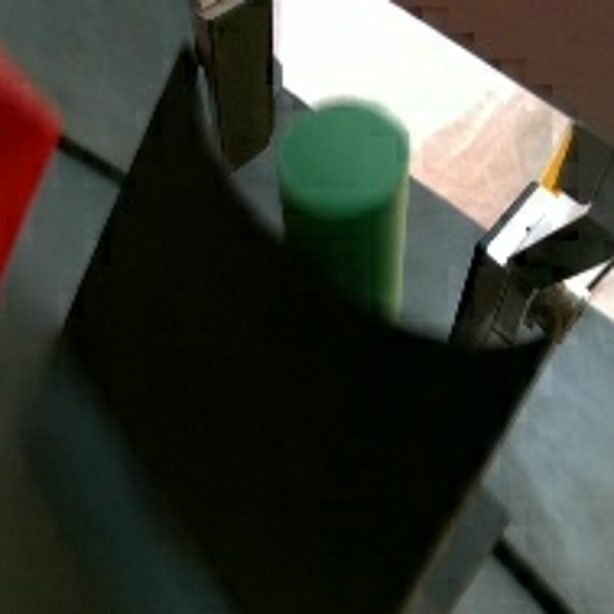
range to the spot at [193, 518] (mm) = 122
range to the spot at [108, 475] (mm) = 117
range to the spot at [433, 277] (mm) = 420
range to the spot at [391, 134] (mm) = 124
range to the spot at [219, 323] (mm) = 128
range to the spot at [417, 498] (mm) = 97
